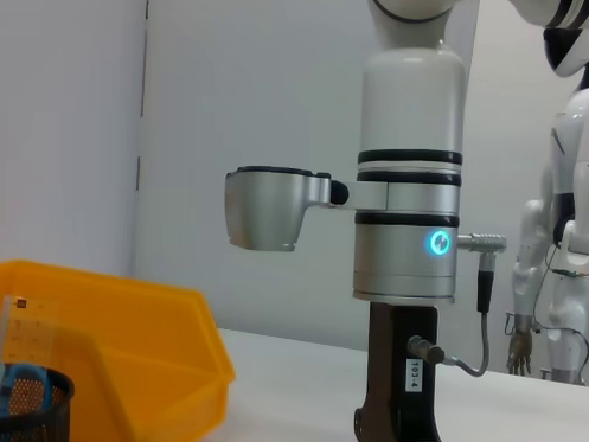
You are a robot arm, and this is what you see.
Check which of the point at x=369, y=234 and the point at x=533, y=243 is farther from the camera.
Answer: point at x=533, y=243
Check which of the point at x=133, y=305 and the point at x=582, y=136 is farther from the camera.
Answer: point at x=582, y=136
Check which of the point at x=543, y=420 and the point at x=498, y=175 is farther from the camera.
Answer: point at x=498, y=175
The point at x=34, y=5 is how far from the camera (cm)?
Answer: 65.6
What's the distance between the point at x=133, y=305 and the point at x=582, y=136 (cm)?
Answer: 164.8
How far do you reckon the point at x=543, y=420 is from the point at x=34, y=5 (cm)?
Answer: 60.6
